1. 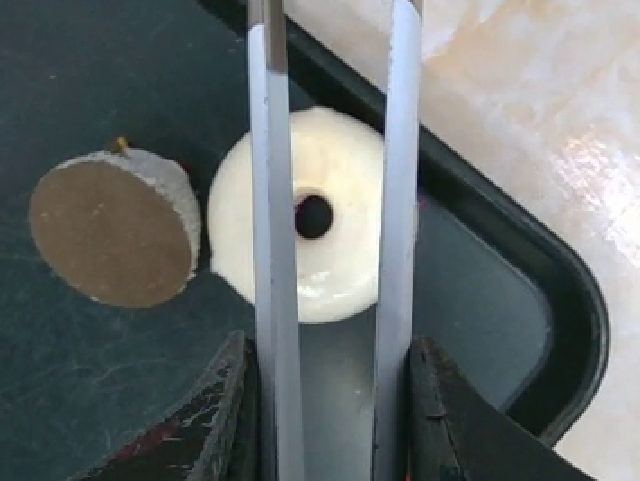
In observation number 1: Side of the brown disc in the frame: left.
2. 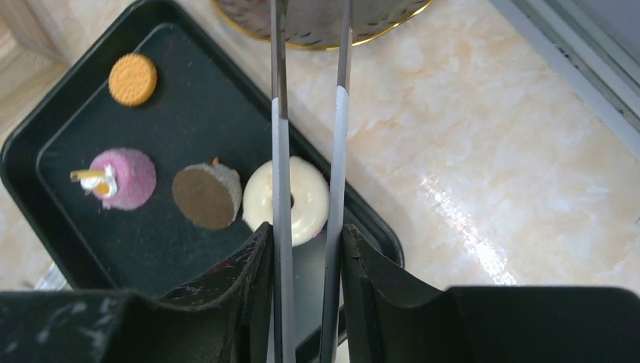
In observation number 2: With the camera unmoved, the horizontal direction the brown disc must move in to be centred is right.
